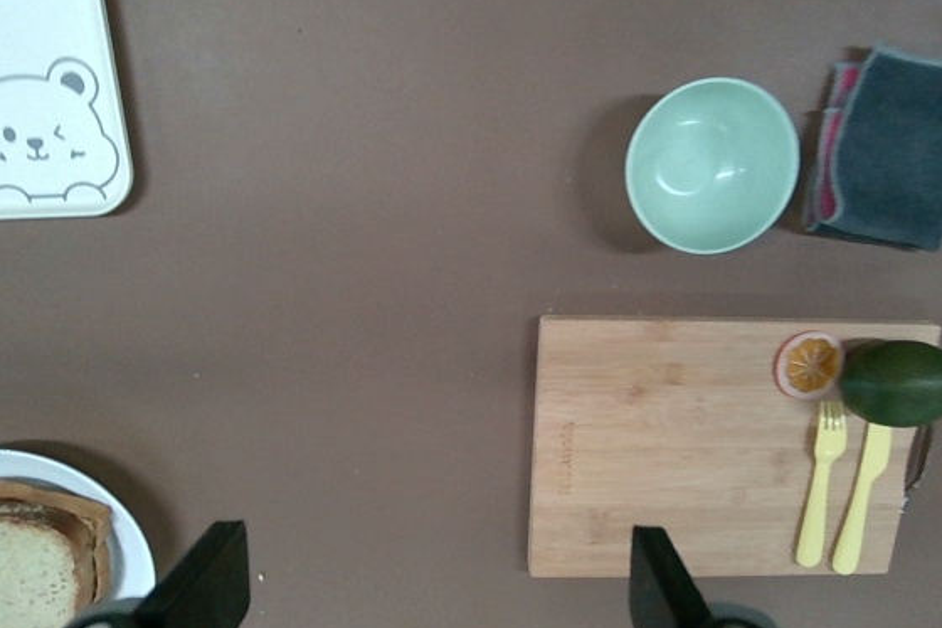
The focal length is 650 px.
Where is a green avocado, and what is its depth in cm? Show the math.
Position in the image: (900, 384)
Edge pixels: (901, 340), (901, 426)
Apparent size = 426 − 340 = 86 px
True size ≈ 6.4 cm
Depth = focal length × true size ÷ apparent size = 650 × 6.4 ÷ 86 = 48.4 cm
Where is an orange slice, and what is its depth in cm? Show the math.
Position in the image: (808, 367)
Edge pixels: (774, 364), (841, 364)
Apparent size = 841 − 774 = 67 px
True size ≈ 5.5 cm
Depth = focal length × true size ÷ apparent size = 650 × 5.5 ÷ 67 = 53.4 cm
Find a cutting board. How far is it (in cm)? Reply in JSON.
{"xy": [665, 426], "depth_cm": 53.8}
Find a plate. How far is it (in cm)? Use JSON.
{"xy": [132, 554], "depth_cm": 54.0}
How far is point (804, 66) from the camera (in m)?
0.484
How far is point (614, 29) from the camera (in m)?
0.472
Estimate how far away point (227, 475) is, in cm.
55.2
